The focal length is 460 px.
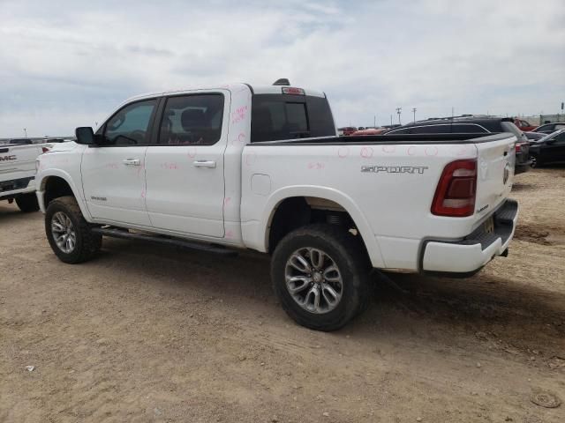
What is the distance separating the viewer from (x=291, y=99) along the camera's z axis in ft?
15.0

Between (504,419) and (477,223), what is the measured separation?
48.5 inches

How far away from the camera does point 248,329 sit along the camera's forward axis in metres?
3.84

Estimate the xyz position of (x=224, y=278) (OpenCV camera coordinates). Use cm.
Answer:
(-64, 74, 505)

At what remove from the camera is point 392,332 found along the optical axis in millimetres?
3703

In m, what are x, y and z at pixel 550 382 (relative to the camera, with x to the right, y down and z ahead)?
(1.71, 1.09, 2.93)

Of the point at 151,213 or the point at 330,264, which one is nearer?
the point at 330,264

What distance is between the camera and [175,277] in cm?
516

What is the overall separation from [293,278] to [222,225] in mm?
836

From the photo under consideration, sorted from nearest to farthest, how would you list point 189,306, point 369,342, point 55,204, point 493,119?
point 369,342
point 189,306
point 55,204
point 493,119

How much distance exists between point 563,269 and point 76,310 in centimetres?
500

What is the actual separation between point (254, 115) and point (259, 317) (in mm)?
1793

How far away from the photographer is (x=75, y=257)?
5.64 m

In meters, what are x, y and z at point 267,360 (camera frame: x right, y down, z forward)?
(-0.11, 1.08, 3.31)

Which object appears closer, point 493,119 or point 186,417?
point 186,417

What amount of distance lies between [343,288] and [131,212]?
102 inches

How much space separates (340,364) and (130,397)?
1.41 m

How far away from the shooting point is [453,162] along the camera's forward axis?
2875 millimetres

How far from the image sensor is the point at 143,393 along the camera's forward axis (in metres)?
2.95

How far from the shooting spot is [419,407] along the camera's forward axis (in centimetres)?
273

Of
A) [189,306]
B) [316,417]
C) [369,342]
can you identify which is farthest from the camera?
[189,306]

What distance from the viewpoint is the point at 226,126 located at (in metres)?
4.06

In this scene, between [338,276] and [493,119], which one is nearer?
[338,276]
